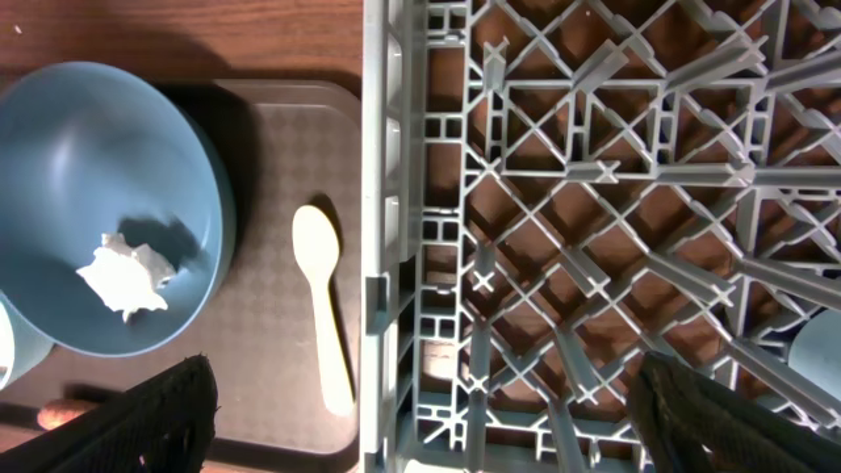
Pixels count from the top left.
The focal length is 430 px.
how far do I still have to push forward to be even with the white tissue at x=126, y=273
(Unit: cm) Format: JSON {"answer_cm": 19.3}
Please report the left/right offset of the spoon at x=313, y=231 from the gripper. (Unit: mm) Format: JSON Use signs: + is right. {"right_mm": -74}
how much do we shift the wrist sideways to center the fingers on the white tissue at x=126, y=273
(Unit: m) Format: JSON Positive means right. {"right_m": -0.211}
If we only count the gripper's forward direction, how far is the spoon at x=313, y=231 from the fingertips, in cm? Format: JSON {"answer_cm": 20.4}
